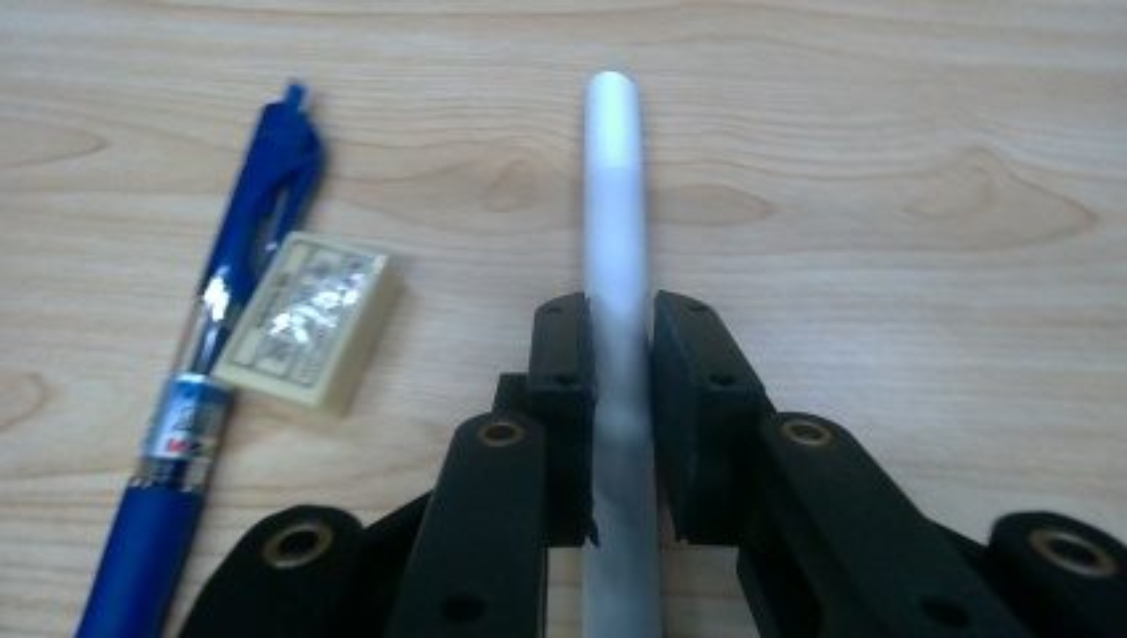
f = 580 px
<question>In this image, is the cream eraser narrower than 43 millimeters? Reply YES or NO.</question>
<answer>YES</answer>
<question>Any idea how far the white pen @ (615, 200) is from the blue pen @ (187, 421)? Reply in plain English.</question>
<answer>approx 88 millimeters</answer>
